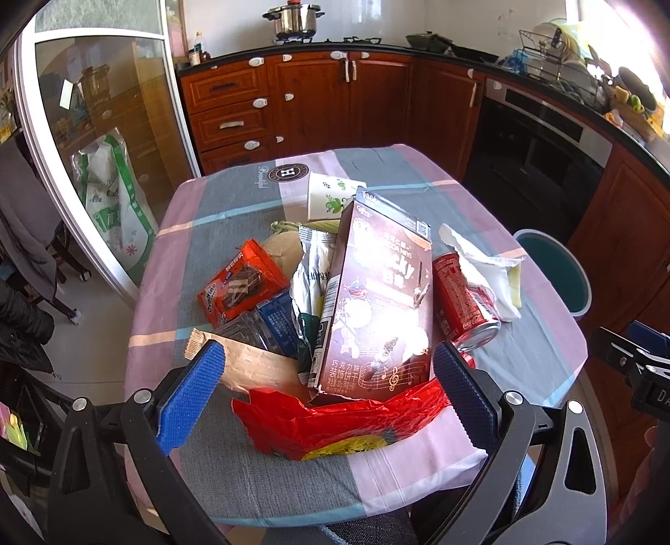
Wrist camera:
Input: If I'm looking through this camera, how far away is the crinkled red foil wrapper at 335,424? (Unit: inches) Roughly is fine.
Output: Roughly 5 in
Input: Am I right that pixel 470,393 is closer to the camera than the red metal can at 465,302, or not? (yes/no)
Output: Yes
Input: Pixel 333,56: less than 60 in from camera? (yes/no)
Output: Yes
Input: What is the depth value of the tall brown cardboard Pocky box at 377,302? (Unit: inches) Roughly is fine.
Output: Roughly 8 in
